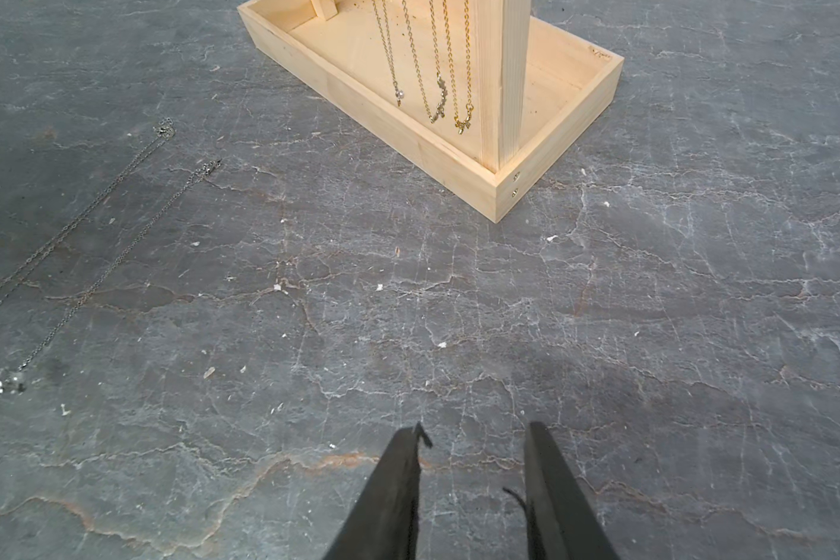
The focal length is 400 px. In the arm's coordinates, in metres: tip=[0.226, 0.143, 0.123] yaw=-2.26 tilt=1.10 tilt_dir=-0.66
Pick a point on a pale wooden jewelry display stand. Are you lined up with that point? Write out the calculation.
Pale wooden jewelry display stand: pixel (545, 74)
Going straight down, the gripper lands at: (483, 505)
Offset right in the picture ≈ 0.056 m
Offset up in the picture ≈ 0.296 m
Picture right, in the arm's axes = (cos(yaw), sin(yaw)) = (cos(-2.26), sin(-2.26)) = (-0.636, -0.772)
Picture up, in the arm's axes = (-sin(yaw), cos(yaw)) = (0.772, -0.636)
Move = offset right * picture right + offset up * picture up = 0.056 * (-0.636, -0.772) + 0.296 * (0.772, -0.636) = (0.193, -0.231) m
New position = tip + move = (0.226, 0.143) + (0.193, -0.231) = (0.419, -0.088) m
Length of the move = sqrt(0.193^2 + (-0.231)^2) = 0.301 m
Lined up (within 0.02 m)? 0.301 >= 0.02, so no
